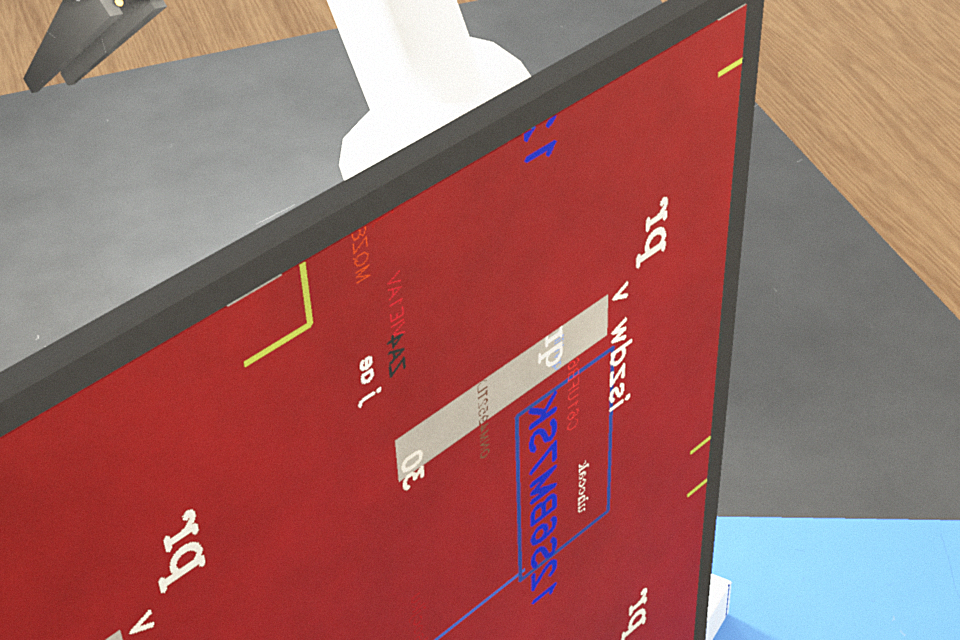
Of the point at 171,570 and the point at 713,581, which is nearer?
the point at 171,570

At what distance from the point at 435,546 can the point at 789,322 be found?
2.063ft

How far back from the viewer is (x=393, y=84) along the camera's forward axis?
0.908 meters

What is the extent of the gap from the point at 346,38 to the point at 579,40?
0.459m

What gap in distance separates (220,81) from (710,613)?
2.219 feet

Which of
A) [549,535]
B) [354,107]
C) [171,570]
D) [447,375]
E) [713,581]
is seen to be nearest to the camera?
[171,570]

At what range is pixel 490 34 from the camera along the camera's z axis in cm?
134.6

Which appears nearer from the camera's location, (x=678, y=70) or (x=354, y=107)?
(x=678, y=70)

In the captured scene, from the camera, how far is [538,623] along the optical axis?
0.523 metres

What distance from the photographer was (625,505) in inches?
20.87

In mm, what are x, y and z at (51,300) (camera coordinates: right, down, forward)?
(-292, -13, 1085)

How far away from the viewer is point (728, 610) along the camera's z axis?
85.5 centimetres

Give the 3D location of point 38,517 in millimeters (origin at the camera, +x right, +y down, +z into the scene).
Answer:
(-93, 42, 336)

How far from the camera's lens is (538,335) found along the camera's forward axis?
44.5 centimetres

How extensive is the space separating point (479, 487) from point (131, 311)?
15.2 centimetres

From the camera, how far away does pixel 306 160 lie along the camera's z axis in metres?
1.207

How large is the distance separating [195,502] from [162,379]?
0.040 metres

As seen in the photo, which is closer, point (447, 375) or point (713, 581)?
point (447, 375)

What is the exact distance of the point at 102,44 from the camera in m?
1.069

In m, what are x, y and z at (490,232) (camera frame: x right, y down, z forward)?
(0.003, -0.022, 0.407)

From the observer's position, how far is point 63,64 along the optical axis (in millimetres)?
1048

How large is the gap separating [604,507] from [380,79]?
447 mm

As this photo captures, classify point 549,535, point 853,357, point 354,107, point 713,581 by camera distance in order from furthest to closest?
point 354,107 > point 853,357 > point 713,581 > point 549,535
